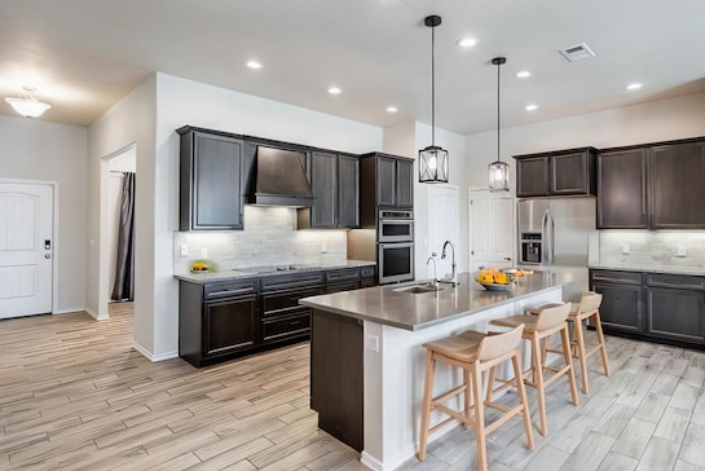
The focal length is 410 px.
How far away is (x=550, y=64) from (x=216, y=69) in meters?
3.38

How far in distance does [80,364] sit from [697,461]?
531cm

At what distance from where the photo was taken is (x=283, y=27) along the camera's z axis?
332 centimetres

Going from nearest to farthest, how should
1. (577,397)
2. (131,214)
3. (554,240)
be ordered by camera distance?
(577,397) → (554,240) → (131,214)

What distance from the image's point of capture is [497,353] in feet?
7.66

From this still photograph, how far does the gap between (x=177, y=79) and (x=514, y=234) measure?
5164mm

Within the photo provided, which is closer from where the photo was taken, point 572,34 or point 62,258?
point 572,34

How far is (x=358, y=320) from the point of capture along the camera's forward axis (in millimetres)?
2543

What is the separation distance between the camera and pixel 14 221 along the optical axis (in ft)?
21.6

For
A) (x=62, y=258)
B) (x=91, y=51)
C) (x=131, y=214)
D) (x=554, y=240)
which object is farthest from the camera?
(x=131, y=214)

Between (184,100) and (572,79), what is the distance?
4.29m

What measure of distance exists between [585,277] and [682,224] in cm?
126

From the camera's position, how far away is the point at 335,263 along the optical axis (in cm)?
571

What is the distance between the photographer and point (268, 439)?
282 cm

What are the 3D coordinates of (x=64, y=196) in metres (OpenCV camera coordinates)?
(-4.68, -0.65, 6.94)

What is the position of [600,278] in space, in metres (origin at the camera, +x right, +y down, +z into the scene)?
(3.23, 0.56, 5.12)

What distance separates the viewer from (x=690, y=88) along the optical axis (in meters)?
4.54

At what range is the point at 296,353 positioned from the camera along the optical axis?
15.1 feet

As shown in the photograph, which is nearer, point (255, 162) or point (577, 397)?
point (577, 397)

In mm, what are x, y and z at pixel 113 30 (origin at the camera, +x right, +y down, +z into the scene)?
(-1965, -1694, 3451)

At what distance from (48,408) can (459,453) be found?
10.5 ft

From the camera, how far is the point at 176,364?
4366 millimetres

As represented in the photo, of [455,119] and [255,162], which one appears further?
[455,119]
